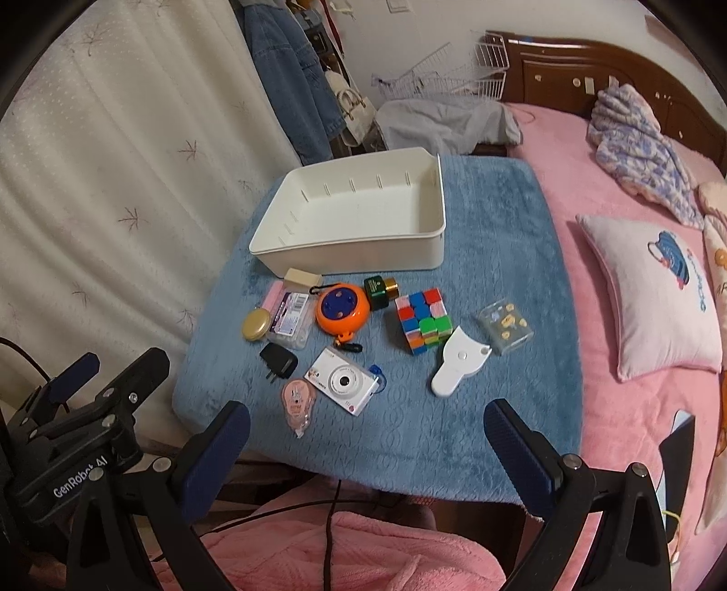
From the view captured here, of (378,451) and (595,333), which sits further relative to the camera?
(595,333)

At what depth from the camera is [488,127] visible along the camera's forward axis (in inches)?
29.60

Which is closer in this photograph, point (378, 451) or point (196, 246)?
point (378, 451)

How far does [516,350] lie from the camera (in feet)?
1.032

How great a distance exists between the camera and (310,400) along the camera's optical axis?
350mm

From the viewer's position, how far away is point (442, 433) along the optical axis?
295 millimetres

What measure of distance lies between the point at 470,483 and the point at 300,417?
0.734 feet

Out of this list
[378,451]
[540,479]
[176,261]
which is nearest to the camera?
[540,479]

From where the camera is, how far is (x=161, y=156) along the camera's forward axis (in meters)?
0.374

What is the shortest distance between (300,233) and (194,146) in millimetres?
325

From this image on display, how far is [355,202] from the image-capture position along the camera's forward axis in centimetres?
52.9

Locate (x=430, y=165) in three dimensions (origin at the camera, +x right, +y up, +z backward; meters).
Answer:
(0.118, 0.293, -0.466)

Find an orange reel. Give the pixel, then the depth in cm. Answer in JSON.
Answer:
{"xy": [341, 312], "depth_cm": 36.9}

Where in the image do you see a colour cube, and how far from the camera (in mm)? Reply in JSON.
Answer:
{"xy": [423, 320], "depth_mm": 310}

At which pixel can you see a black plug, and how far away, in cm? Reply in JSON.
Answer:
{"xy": [278, 361], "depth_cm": 38.2}

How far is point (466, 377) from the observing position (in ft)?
1.030

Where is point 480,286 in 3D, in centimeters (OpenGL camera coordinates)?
(15.8, 4.6, -37.1)

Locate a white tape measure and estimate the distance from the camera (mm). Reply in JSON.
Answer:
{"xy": [456, 363], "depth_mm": 312}

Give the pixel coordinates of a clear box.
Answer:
(290,320)

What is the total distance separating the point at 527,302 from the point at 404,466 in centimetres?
26.5

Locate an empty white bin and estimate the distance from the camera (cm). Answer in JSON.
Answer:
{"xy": [358, 218], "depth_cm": 50.3}

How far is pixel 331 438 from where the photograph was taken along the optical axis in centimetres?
32.5

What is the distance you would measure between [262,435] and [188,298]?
34.2 centimetres
